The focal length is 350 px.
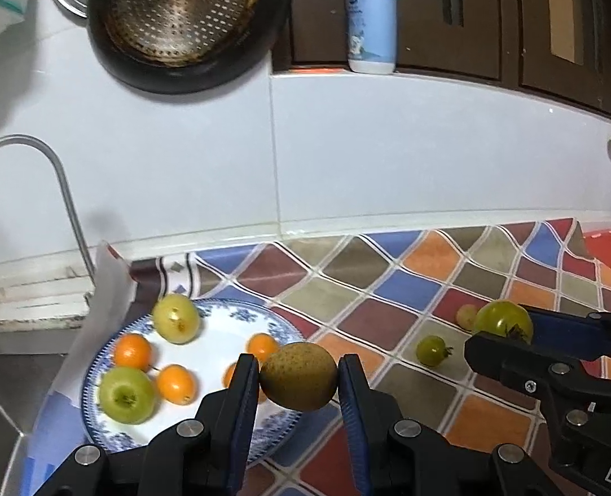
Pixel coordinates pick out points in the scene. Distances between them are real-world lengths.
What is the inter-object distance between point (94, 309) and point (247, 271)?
0.627 feet

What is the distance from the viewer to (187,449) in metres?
0.065

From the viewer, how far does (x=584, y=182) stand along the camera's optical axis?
19.05 inches

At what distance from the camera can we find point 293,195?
1.408 ft

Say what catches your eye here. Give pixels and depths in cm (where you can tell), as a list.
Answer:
- yellow-green fruit (175,318): 30.7 cm
- green apple (125,393): 22.6 cm
- brownish-green round fruit (298,382): 10.6 cm
- blue-patterned plate (168,419)

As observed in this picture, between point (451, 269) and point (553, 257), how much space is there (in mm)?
210

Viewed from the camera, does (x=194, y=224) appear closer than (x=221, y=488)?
No

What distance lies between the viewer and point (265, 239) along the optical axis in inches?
17.19

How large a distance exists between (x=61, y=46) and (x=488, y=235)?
2.035 ft

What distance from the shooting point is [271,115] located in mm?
379

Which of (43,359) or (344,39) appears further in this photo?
(344,39)

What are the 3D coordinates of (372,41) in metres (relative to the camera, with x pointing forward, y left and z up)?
(0.359, -0.081, 0.249)

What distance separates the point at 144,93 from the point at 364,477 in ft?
1.348

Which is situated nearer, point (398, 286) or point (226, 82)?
point (226, 82)

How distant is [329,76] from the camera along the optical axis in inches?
14.48

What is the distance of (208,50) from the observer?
30.0 centimetres

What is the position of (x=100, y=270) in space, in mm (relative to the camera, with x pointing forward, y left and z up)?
(334, 226, -21)

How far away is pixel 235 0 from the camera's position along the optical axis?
27.4 centimetres
